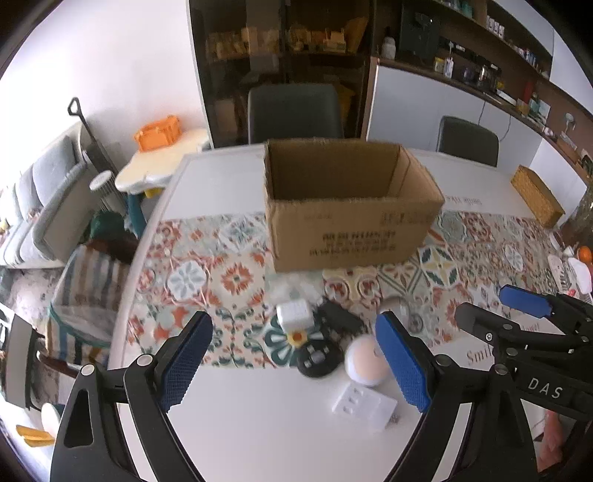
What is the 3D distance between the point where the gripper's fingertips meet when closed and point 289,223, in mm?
148

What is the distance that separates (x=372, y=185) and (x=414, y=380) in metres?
0.388

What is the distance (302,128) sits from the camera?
83.8cm

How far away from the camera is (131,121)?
1150 millimetres

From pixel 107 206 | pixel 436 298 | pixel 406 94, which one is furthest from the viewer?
pixel 107 206

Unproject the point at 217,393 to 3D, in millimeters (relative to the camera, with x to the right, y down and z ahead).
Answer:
(-104, 191, 252)

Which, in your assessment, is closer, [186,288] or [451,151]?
[186,288]

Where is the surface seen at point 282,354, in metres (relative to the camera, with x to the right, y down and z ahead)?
(-0.016, 0.139, 0.288)

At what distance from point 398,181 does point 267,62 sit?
100.6 cm

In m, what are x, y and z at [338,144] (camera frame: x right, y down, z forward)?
(0.071, -0.170, 0.327)

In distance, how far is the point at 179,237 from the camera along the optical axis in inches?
16.26

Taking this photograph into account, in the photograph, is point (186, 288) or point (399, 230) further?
point (186, 288)

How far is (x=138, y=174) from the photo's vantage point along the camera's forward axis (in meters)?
1.024

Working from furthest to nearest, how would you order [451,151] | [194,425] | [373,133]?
1. [373,133]
2. [451,151]
3. [194,425]

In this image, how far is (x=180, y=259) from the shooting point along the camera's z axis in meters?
0.382

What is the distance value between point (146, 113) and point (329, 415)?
1.854 m

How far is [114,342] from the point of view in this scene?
27.6cm

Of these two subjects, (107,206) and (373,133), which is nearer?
(373,133)

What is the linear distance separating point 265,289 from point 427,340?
268 millimetres

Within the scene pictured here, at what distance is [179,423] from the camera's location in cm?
21.9

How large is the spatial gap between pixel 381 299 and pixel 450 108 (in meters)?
1.192

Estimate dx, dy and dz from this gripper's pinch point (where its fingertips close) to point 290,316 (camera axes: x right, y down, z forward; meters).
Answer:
(-0.004, 0.044, 0.144)

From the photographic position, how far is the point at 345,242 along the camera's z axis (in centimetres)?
30.1

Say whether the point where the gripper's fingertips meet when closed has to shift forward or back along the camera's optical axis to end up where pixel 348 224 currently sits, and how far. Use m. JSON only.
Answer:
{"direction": "forward", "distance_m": 0.139}

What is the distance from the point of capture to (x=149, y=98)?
3.466ft

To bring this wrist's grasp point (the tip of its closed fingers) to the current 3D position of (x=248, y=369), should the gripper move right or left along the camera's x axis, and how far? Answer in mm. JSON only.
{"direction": "left", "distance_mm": 62}

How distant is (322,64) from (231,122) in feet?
1.970
